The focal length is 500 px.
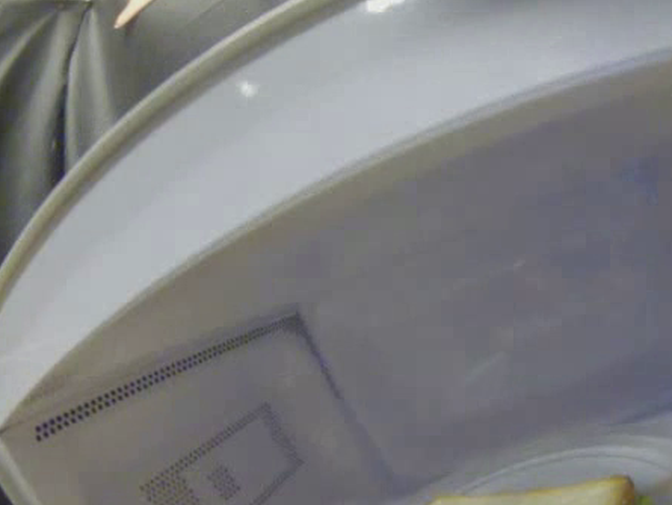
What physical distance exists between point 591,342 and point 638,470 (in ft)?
0.43

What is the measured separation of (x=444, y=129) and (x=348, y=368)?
33.3cm

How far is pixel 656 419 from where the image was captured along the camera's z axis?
22.9 centimetres

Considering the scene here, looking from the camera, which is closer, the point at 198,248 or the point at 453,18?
the point at 453,18

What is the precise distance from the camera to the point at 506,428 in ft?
1.09

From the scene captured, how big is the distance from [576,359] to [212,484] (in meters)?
0.27

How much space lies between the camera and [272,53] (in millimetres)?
64

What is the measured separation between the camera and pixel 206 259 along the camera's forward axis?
81mm

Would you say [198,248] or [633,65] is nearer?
[633,65]

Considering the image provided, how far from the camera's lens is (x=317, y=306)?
0.37 meters

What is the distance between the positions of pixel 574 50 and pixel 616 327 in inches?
12.27

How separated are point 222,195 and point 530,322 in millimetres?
304

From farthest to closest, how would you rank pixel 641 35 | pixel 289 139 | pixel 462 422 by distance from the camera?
pixel 462 422 > pixel 289 139 > pixel 641 35

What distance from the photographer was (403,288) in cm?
35.4

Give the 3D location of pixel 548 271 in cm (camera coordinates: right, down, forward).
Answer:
(14.9, 1.4, 31.7)

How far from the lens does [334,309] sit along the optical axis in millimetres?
370

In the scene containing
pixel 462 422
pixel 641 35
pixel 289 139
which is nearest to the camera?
pixel 641 35

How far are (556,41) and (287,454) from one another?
316 millimetres

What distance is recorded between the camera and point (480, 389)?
13.40 inches

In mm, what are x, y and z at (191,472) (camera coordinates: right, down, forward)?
(-93, 120, 232)

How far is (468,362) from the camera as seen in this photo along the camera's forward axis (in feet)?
1.12

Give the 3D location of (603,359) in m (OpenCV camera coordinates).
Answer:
(0.188, 0.086, 0.299)

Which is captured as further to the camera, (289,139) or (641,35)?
(289,139)
